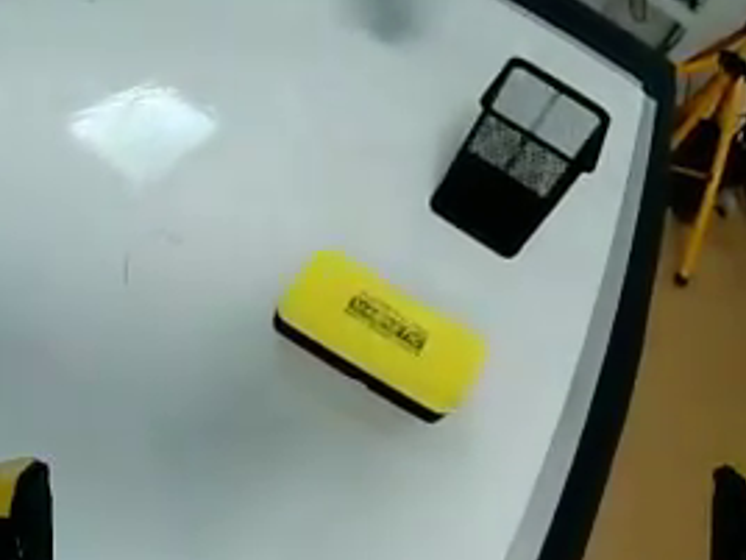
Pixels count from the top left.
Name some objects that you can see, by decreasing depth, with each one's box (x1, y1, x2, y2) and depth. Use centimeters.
- black mesh pen holder: [431, 59, 610, 256]; 33.5 cm
- yellow whiteboard eraser: [276, 251, 484, 421]; 29.8 cm

